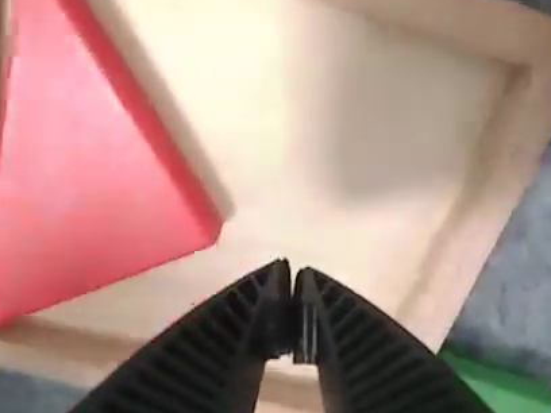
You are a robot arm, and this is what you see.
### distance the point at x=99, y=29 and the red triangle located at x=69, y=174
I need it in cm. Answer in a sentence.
The distance separating the point at x=99, y=29 and the red triangle located at x=69, y=174 is roughly 3.3 cm.

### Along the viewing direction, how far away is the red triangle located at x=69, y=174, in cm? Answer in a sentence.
Seen from the camera, the red triangle located at x=69, y=174 lies at a depth of 13.9 cm.

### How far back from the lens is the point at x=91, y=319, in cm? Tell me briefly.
The point at x=91, y=319 is at a depth of 17.1 cm.

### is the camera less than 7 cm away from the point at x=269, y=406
no

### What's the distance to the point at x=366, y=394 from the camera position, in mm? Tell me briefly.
The depth of the point at x=366, y=394 is 92 mm.

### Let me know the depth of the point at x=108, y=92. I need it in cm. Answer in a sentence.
Relative to the camera, the point at x=108, y=92 sits at a depth of 12.7 cm.

